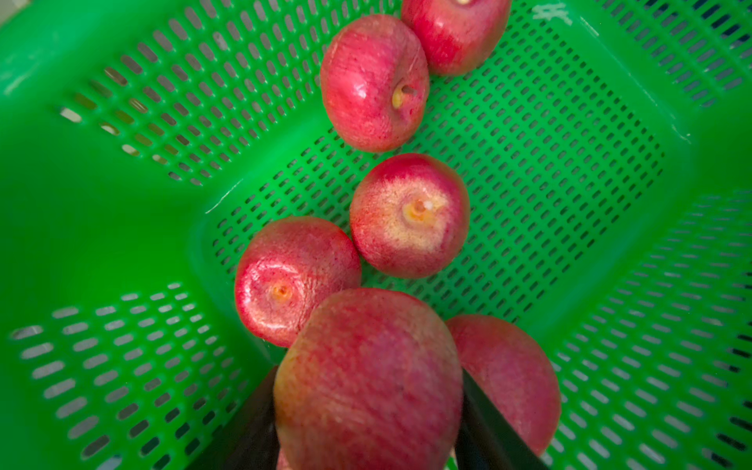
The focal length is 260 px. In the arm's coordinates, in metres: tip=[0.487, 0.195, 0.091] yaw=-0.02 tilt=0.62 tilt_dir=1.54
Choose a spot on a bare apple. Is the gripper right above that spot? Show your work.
Bare apple: pixel (367, 342)
Where the gripper would land: (369, 379)
Error right in the picture ≈ 0.000 m
Error up in the picture ≈ 0.019 m
Picture right, in the arm's axes = (cos(yaw), sin(yaw)) = (cos(-0.02), sin(-0.02)) = (1.000, -0.020)
Picture up, in the arm's axes = (-sin(yaw), cos(yaw)) = (0.020, 1.000)
Move = error right × picture right + error up × picture up = 0.000 × (1.000, -0.020) + 0.019 × (0.020, 1.000) = (0.000, 0.019) m
Goal = tip + move = (0.487, 0.195) + (0.000, 0.019) = (0.487, 0.214) m
Length of the move = √(0.000² + 0.019²) = 0.019 m
Lined up (within 0.02 m)? 0.019 < 0.02, so yes
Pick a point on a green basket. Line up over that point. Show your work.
Green basket: pixel (569, 203)
Where the gripper would land: (369, 379)
Error right in the picture ≈ 0.133 m
Error up in the picture ≈ 0.080 m
Picture right, in the arm's axes = (cos(yaw), sin(yaw)) = (cos(-0.02), sin(-0.02)) = (1.000, -0.020)
Picture up, in the arm's axes = (-sin(yaw), cos(yaw)) = (0.020, 1.000)
Move = error right × picture right + error up × picture up = 0.133 × (1.000, -0.020) + 0.080 × (0.020, 1.000) = (0.135, 0.077) m
Goal = tip + move = (0.487, 0.195) + (0.135, 0.077) = (0.622, 0.272) m
Length of the move = √(0.135² + 0.077²) = 0.155 m
Lined up to begin with (within 0.02 m)? 0.155 ≥ 0.02, so no
